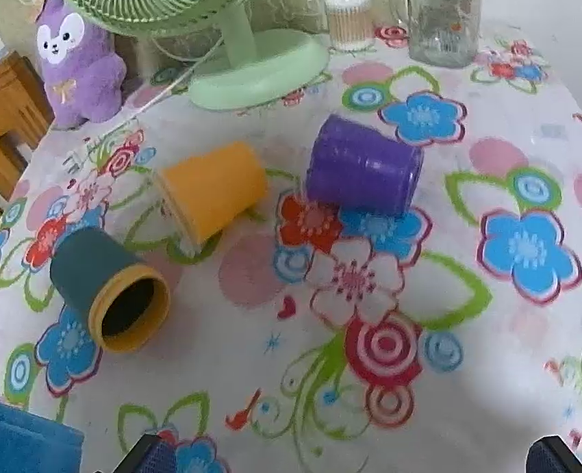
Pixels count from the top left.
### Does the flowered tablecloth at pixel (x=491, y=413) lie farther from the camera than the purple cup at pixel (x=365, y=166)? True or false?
false

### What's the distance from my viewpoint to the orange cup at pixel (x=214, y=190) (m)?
0.308 m

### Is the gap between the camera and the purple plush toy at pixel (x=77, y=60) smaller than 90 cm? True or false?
true

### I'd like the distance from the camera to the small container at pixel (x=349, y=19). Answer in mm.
464 mm

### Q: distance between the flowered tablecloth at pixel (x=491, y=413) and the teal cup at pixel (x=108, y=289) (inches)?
10.2 in

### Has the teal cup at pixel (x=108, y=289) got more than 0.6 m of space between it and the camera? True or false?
false

